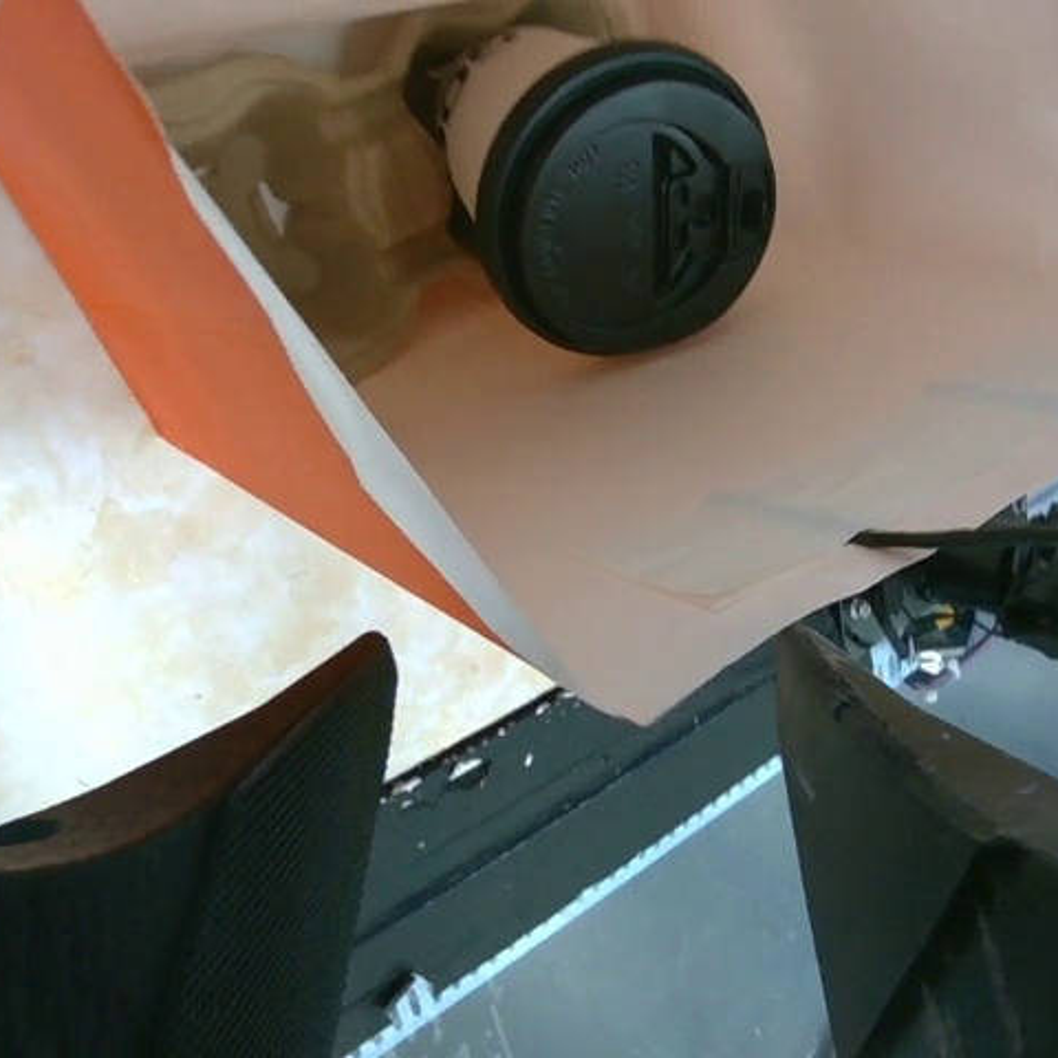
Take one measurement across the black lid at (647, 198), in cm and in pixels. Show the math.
Real size ≈ 8.4 cm
Edge pixels: (479, 198), (772, 198)
Size in the image = 772 - 479 = 293 px
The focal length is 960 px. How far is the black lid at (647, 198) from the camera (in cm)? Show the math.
Depth = focal length * real size / size in the image = 960 * 8.4 / 293 = 27.5 cm
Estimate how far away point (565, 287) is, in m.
0.27
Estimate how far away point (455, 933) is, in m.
0.46
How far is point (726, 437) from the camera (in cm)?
24.5
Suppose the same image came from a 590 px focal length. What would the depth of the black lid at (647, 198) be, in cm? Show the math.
Depth = focal length * real size / size in the image = 590 * 8.4 / 293 = 16.9 cm
